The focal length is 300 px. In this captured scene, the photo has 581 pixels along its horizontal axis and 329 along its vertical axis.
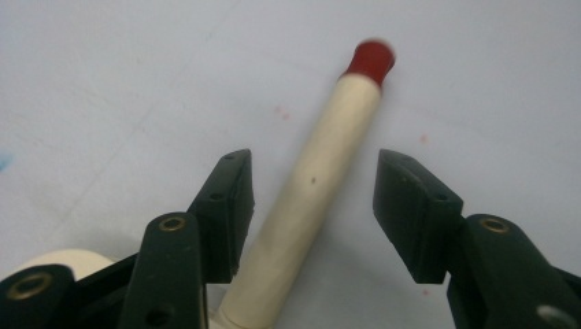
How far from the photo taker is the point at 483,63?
173mm

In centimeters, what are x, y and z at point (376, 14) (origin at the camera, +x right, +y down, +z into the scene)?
(5.5, -9.6, 18.9)

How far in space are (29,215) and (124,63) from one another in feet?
0.301

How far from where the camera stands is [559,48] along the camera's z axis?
17.8 cm

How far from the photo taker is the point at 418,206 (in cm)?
7.6

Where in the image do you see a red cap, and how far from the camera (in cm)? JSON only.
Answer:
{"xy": [370, 62], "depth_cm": 14.5}

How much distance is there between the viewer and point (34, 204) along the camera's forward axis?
5.26 inches

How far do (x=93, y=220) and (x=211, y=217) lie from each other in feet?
0.297

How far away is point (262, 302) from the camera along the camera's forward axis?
11.1 cm

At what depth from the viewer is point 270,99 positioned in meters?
0.160

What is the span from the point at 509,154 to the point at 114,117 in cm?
20.2

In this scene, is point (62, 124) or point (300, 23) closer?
point (62, 124)

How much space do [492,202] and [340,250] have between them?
75 millimetres

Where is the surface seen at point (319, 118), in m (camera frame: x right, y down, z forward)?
(0.015, -0.022, 0.144)

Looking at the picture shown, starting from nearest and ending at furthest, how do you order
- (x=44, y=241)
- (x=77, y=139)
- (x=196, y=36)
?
(x=44, y=241) → (x=77, y=139) → (x=196, y=36)

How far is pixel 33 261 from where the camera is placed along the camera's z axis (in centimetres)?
11.8

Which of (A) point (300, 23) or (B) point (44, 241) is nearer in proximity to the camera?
(B) point (44, 241)

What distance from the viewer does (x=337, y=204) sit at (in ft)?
0.444
